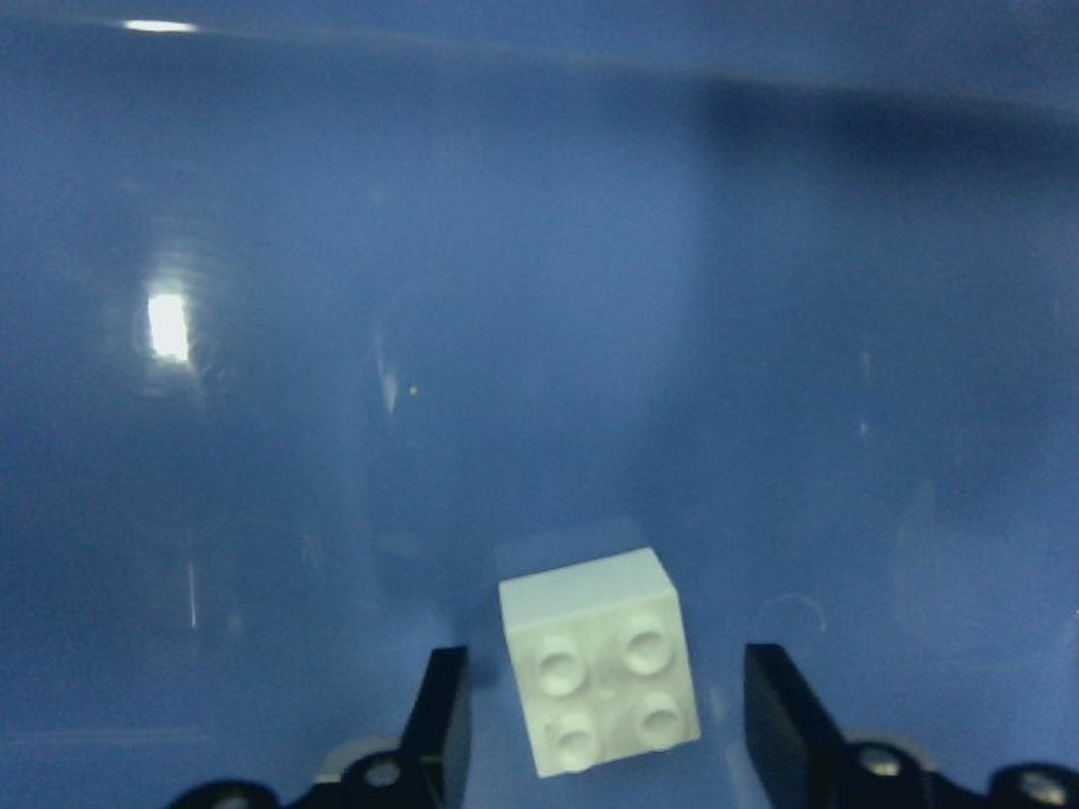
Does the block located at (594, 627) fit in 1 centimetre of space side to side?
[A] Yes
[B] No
B
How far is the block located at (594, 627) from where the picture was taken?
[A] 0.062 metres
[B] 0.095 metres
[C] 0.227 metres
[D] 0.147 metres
D
